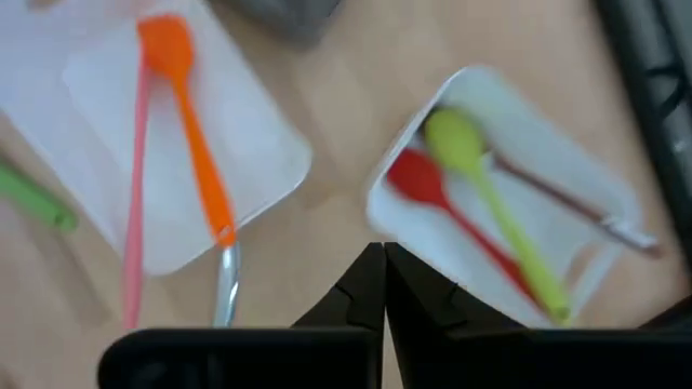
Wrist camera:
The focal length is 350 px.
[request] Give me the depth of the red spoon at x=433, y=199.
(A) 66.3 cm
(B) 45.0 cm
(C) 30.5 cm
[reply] C
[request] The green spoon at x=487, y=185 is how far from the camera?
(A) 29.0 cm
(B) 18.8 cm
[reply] A
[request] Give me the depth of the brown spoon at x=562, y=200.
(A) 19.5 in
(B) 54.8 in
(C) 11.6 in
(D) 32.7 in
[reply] C
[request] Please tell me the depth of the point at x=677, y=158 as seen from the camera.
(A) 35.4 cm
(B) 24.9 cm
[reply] A
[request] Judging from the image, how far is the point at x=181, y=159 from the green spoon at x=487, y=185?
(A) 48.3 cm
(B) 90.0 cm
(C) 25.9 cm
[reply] C
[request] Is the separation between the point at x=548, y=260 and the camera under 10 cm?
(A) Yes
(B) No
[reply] B
